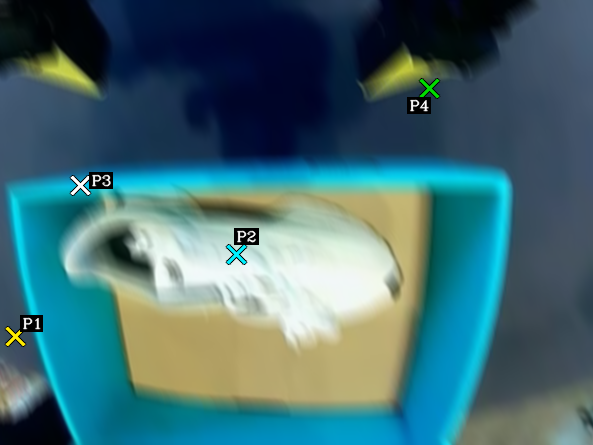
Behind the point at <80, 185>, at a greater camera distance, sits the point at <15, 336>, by 20.3 centimeters.
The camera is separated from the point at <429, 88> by 31.9 centimeters.
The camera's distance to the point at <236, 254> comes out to 25.1 centimeters.
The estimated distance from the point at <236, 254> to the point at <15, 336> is 46.4 centimeters.
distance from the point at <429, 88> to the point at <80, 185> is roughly 32.5 centimeters
